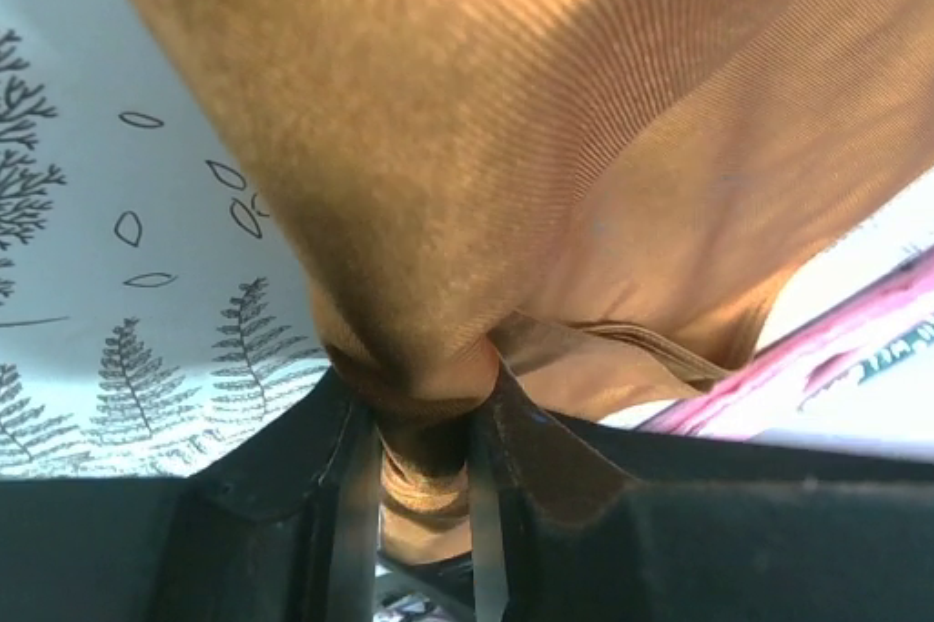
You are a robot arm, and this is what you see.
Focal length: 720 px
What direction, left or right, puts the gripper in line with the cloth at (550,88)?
right
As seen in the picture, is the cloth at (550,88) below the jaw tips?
no
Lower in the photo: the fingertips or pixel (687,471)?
pixel (687,471)
